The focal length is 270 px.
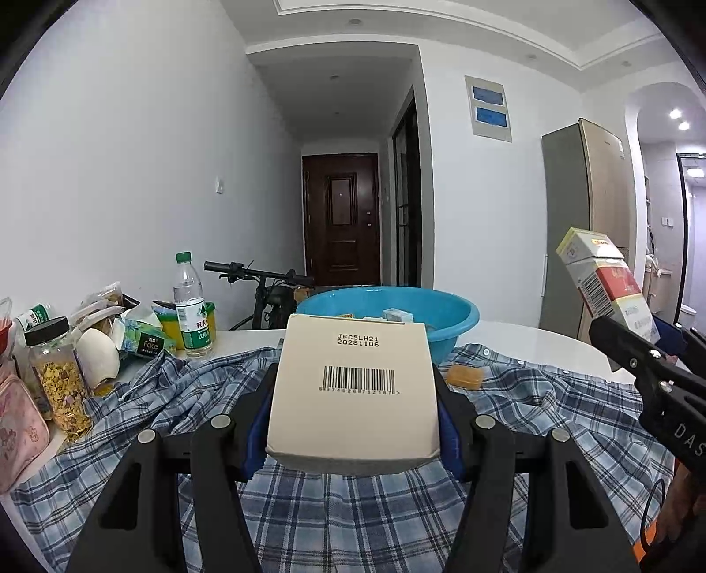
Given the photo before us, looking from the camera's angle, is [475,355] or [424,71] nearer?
[475,355]

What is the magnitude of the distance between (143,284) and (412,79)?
221.0 cm

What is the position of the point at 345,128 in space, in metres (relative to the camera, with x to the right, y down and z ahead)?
(-0.094, -2.436, 3.354)

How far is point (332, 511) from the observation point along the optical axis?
187mm

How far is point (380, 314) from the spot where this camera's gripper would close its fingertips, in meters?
0.530

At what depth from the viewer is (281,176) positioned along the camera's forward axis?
8.916ft

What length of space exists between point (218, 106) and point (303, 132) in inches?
106.40

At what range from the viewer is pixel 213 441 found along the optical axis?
62mm

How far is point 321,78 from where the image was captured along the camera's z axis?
6.167 ft

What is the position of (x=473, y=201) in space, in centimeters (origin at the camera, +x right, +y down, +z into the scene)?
(79.1, -62.7, 156.3)

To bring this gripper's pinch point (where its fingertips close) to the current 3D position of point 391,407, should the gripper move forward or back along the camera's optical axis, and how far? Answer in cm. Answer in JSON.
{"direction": "back", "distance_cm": 4.7}

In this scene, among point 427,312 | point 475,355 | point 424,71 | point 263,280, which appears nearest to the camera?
point 475,355

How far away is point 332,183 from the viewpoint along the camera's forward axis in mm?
4051

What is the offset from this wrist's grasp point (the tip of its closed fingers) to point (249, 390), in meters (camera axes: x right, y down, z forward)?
(-0.155, 0.105, 0.241)

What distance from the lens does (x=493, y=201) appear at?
155.8 cm

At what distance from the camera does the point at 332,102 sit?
2.484 metres

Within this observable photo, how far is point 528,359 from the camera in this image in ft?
1.487

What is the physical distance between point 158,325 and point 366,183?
161.00 inches

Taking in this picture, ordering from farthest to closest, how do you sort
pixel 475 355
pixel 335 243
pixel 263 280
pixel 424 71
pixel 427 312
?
pixel 335 243
pixel 424 71
pixel 263 280
pixel 427 312
pixel 475 355

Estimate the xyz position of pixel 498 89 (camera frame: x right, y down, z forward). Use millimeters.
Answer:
(1066, -1512, 1313)

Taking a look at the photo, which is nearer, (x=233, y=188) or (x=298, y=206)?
(x=233, y=188)

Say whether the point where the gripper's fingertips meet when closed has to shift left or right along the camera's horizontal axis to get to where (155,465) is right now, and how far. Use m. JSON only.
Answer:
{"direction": "left", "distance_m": 0.054}

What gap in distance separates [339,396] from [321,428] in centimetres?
1.2

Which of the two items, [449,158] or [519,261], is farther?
[519,261]

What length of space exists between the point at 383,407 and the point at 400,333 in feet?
0.104

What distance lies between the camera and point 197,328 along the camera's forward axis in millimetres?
463

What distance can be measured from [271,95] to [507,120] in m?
2.118
